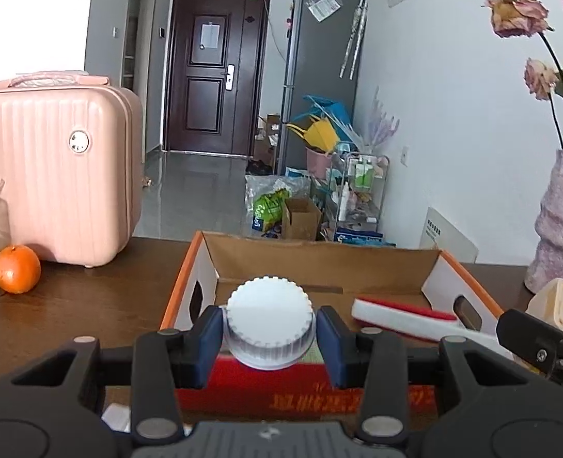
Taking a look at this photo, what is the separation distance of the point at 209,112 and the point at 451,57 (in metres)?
3.630

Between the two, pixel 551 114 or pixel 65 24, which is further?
pixel 65 24

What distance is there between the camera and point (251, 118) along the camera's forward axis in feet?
15.086

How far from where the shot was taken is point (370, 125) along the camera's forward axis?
2.467 m

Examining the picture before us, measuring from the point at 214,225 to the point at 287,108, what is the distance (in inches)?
41.86

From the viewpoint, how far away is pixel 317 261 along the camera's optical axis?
0.494 metres

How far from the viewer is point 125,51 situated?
3131mm

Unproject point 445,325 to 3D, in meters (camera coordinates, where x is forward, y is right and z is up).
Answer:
(0.334, 0.155, -0.092)

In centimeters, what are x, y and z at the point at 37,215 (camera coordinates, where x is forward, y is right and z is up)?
(43.0, -31.5, 1.6)

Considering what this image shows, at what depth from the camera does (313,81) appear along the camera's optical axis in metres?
2.856

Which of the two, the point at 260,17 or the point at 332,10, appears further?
the point at 260,17

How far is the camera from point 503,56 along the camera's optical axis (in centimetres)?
99.9

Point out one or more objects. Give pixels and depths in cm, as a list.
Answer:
- open orange-and-red cardboard box (190, 274): 37.9 cm
- dark wooden table (77, 320): 37.6 cm
- pink case (41, 165): 40.6 cm
- white ribbed bottle cap (270, 320): 14.3 cm

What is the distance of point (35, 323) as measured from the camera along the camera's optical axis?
0.354 m

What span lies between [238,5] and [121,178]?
4471 millimetres

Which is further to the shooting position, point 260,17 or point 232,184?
point 260,17

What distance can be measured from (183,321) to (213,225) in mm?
2432

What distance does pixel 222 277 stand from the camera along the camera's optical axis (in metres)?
0.494
